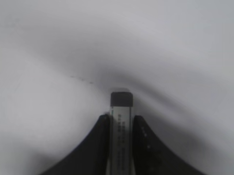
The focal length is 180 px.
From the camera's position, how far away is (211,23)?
0.459 ft

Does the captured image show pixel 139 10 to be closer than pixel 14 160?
No

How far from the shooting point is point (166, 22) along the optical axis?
0.449ft

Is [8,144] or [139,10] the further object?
[139,10]

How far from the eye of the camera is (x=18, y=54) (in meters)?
0.124

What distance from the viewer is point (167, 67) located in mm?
132

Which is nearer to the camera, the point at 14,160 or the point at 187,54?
the point at 14,160

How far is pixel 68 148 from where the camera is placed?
0.119 metres

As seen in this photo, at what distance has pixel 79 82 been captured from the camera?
0.125m

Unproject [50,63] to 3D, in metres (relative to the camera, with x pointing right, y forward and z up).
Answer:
(-0.046, 0.125, 0.012)

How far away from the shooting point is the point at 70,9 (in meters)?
0.132

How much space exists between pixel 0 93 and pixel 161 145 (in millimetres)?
106

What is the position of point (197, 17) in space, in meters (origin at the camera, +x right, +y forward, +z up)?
(0.061, 0.139, 0.049)

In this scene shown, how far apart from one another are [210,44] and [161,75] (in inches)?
1.80

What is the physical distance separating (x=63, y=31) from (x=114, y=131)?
78 mm

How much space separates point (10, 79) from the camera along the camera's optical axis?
12.1cm

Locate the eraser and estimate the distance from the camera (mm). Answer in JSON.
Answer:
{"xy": [121, 120], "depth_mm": 111}

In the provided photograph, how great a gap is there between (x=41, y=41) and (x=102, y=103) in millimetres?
61
